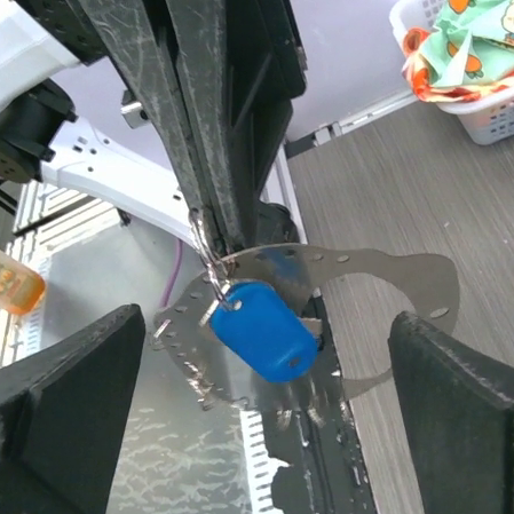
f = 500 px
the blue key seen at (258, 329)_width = 2 cm.
